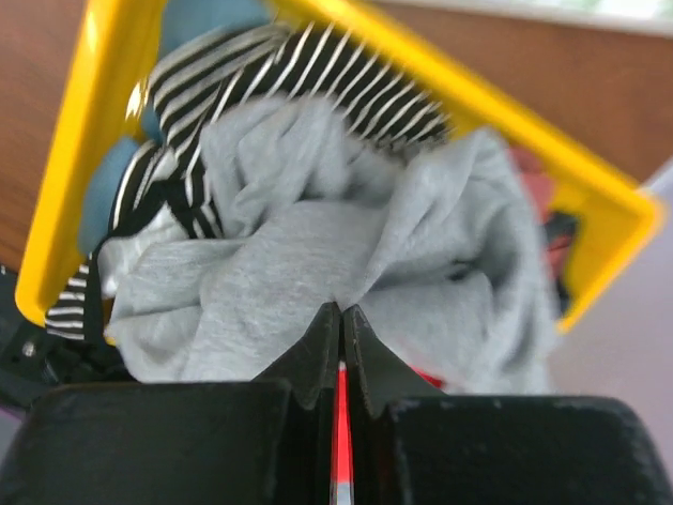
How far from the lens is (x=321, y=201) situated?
203 mm

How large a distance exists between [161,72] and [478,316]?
0.687 ft

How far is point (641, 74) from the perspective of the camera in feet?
1.02

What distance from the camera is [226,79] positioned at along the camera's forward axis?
9.01 inches

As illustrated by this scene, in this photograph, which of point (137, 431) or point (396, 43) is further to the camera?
point (396, 43)

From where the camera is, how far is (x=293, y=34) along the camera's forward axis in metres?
0.23

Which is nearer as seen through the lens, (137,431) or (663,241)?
(137,431)

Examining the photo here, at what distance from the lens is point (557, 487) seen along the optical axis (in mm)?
28

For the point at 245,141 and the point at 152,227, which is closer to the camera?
the point at 245,141

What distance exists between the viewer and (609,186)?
0.926 feet

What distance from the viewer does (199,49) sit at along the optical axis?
232 millimetres

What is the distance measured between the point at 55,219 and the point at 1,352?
172mm

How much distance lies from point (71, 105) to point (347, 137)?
5.41 inches

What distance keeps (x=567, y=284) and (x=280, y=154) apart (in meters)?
0.27

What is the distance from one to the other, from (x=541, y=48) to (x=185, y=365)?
304 mm

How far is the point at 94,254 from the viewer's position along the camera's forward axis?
24.7cm

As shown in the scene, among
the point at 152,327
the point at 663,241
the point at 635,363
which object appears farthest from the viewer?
the point at 663,241

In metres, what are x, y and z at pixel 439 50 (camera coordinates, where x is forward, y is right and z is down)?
(0.279, 0.068, -0.134)

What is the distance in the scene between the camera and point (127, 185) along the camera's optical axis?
24.5cm

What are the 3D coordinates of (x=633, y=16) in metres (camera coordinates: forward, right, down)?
(0.283, 0.204, -0.162)

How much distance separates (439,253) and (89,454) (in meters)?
0.19

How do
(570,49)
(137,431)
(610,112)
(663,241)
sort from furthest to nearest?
(663,241) > (610,112) > (570,49) > (137,431)

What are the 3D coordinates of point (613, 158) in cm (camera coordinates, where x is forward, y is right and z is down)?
(34.0, 22.9, -7.7)
